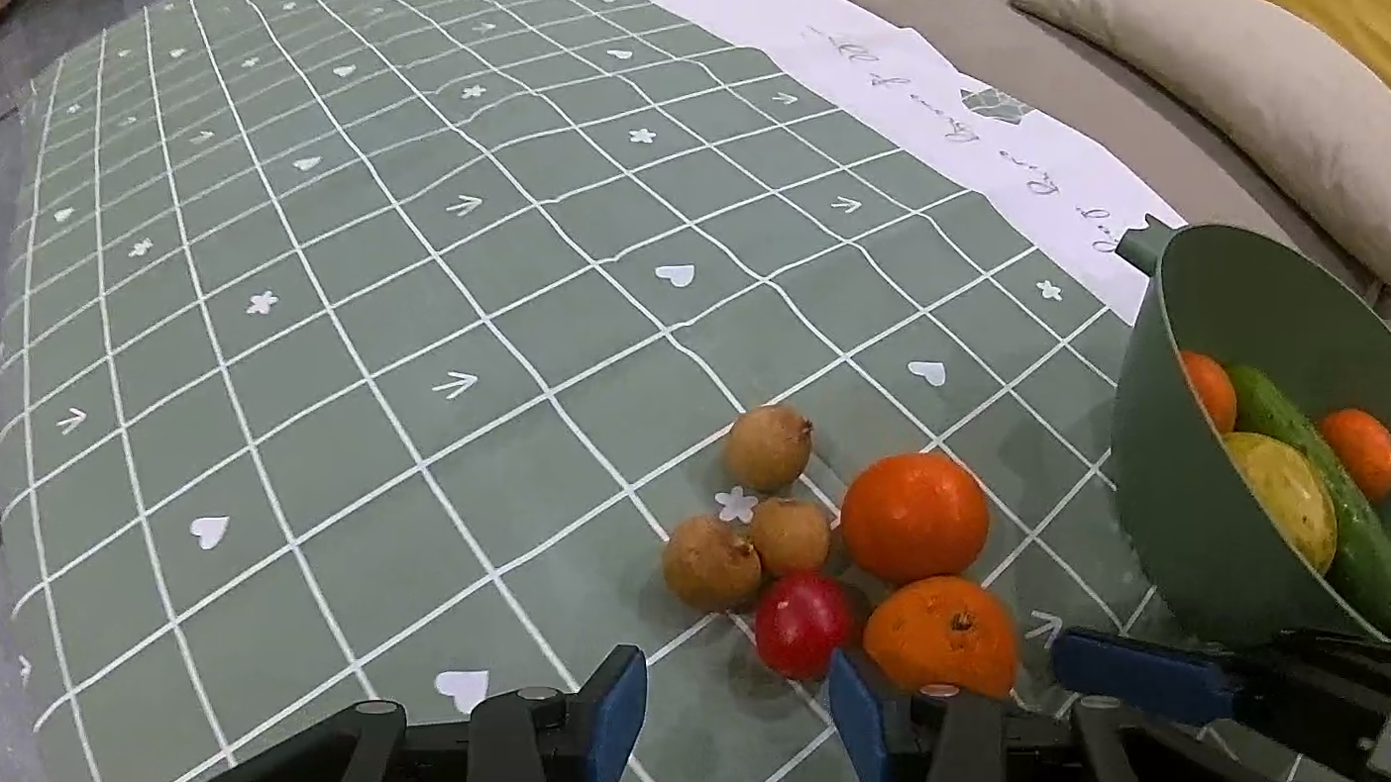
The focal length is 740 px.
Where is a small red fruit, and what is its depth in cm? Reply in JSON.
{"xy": [806, 618], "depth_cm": 19.3}
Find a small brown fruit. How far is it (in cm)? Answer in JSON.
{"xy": [707, 564], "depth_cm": 19.7}
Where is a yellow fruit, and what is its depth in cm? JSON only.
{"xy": [1274, 470], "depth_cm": 19.9}
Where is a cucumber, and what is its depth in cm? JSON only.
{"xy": [1367, 573], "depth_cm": 20.3}
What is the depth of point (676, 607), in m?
0.211
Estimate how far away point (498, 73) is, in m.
0.363
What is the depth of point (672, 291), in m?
0.279
